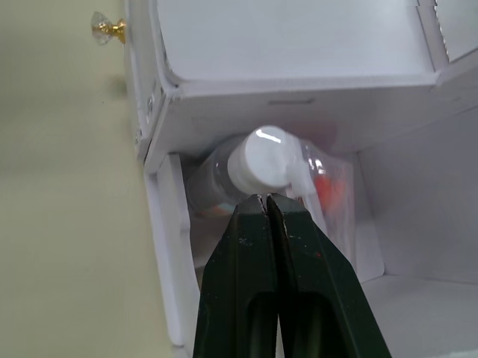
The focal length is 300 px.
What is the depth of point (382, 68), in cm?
11.8
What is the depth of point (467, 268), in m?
0.179
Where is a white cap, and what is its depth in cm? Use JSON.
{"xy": [258, 164], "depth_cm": 10.8}
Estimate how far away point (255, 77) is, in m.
0.098
